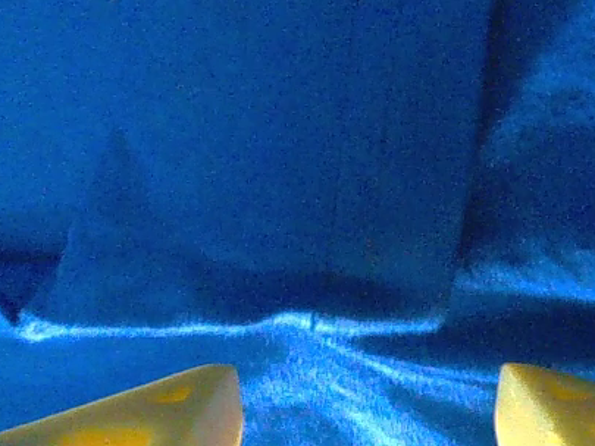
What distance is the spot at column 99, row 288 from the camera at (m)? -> 0.129 meters
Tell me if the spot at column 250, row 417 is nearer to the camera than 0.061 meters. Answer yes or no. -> No
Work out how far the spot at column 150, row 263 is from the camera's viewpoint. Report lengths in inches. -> 5.0 inches
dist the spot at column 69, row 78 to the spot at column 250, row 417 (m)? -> 0.092 meters
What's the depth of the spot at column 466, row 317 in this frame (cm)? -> 10.5 centimeters
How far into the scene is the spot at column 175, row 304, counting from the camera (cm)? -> 12.3 centimeters
